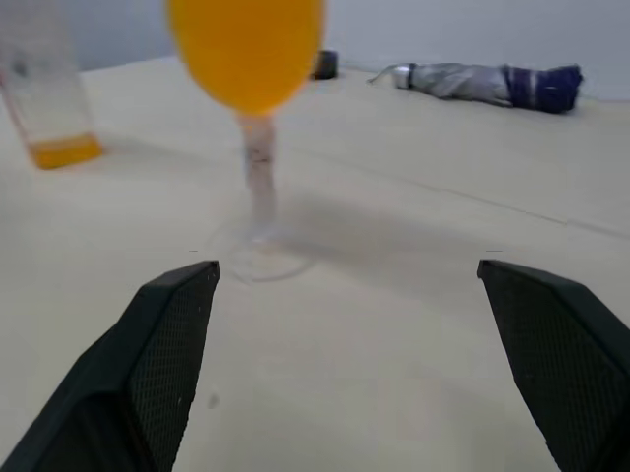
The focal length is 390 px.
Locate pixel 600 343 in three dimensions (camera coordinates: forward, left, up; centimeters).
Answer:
(6.1, -4.6, -1.7)

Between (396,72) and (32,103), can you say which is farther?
(396,72)

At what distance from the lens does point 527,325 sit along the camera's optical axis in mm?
81

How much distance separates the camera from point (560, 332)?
0.230ft

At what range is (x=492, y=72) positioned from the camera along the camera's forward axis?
50.3 cm

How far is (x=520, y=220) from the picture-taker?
0.870ft

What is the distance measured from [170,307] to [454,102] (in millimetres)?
535

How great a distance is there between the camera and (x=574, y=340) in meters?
0.066

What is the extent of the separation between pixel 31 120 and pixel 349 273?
294 millimetres

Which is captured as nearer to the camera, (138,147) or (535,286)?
(535,286)

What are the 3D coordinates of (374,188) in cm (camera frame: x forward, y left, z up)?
(30.4, -5.1, 3.7)

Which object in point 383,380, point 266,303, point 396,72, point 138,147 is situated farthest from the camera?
point 396,72

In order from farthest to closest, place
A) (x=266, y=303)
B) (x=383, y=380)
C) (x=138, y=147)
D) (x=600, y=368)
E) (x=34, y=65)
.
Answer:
1. (x=138, y=147)
2. (x=34, y=65)
3. (x=266, y=303)
4. (x=383, y=380)
5. (x=600, y=368)

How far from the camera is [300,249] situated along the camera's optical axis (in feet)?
0.778

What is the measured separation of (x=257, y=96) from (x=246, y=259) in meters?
0.096

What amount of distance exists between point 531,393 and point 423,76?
0.547 meters

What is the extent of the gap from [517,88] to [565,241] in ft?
1.051

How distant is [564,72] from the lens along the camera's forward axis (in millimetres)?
462

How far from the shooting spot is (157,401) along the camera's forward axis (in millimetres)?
65

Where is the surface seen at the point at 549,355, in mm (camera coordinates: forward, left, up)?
(73, -46, -23)

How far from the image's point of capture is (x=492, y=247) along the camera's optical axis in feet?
0.777

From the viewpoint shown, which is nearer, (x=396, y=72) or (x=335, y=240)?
(x=335, y=240)

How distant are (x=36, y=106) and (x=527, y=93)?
0.524 m
